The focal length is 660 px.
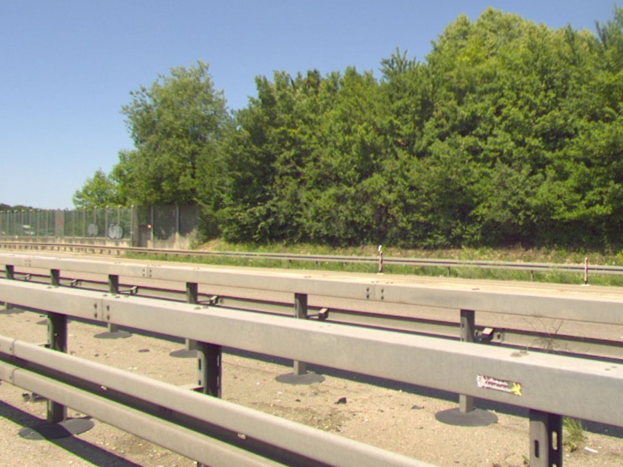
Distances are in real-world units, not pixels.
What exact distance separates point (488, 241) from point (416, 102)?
9.03m

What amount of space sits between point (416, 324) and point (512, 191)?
2180cm

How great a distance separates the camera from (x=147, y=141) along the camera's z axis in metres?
50.4

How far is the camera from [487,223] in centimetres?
3263

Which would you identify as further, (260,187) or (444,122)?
(260,187)

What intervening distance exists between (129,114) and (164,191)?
7301 mm

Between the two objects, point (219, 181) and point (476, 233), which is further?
point (219, 181)

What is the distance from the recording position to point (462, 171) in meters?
33.6

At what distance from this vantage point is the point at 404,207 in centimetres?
3634

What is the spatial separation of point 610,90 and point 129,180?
130ft

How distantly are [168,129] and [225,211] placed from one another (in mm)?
7185

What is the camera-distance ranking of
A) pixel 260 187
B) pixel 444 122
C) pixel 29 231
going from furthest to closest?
pixel 29 231, pixel 260 187, pixel 444 122

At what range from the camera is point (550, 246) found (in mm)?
31330

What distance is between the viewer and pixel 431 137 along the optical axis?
36595mm

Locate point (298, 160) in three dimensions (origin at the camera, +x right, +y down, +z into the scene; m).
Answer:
(-0.78, -4.55, 42.93)

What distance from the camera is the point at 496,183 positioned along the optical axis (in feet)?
107

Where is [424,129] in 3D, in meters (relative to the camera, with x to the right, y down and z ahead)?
(6.49, -5.81, 37.48)

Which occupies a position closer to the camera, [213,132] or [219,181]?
[219,181]

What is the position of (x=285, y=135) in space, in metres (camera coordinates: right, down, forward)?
(-1.56, -6.07, 42.67)

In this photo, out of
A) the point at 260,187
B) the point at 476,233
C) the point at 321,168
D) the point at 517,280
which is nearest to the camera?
the point at 517,280

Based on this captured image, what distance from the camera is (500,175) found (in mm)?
32566

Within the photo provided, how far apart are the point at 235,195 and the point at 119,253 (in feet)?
34.9

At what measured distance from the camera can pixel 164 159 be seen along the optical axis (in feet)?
161
